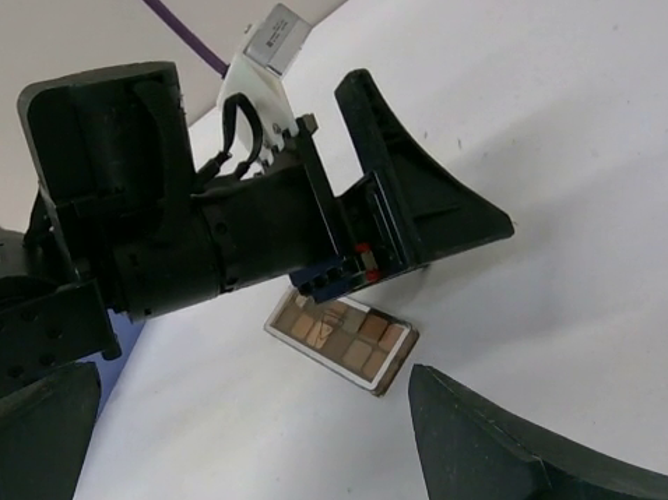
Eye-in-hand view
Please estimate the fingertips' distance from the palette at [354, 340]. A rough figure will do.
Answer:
10 inches
